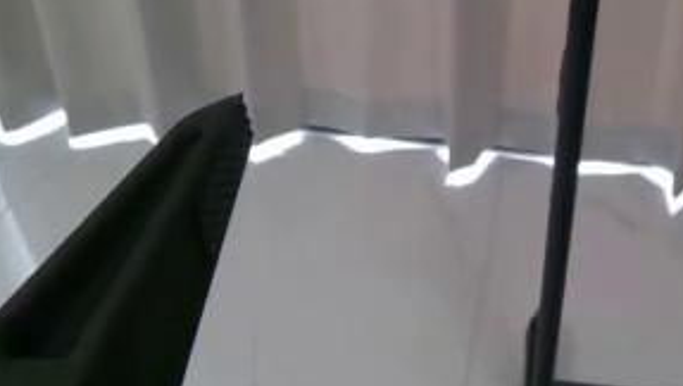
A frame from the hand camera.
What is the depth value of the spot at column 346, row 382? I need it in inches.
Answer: about 40.2in
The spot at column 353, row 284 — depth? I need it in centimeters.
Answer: about 118.1cm
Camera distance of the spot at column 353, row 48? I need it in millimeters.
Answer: about 1446mm
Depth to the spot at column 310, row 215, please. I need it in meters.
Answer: about 1.329m
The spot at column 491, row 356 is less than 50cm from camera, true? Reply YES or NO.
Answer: NO
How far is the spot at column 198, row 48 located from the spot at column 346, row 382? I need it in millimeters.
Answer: about 733mm
